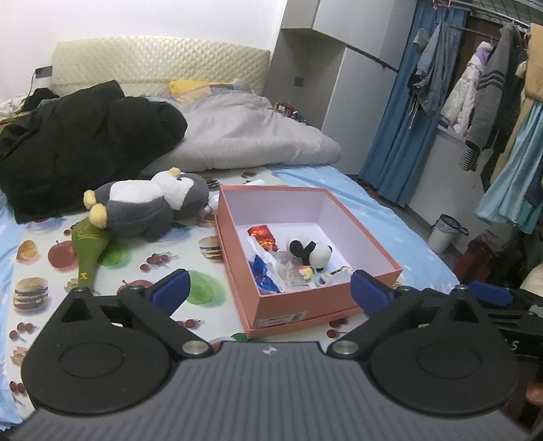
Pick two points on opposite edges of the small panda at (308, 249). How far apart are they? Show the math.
Real span ≈ 5.5 cm
Edge pixels: (303, 263), (312, 241)
Span in the image = sqrt((312 - 303)^2 + (263 - 241)^2) = 24 px
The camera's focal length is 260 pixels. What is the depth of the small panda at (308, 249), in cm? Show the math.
Distance from the camera = focal length * real span / span in the image = 260 * 5.5 / 24 = 59.6 cm
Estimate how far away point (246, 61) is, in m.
1.86
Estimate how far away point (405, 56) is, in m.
1.90
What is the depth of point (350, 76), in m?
1.86
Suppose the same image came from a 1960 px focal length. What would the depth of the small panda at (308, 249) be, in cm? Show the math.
Distance from the camera = focal length * real span / span in the image = 1960 * 5.5 / 24 = 449.2 cm
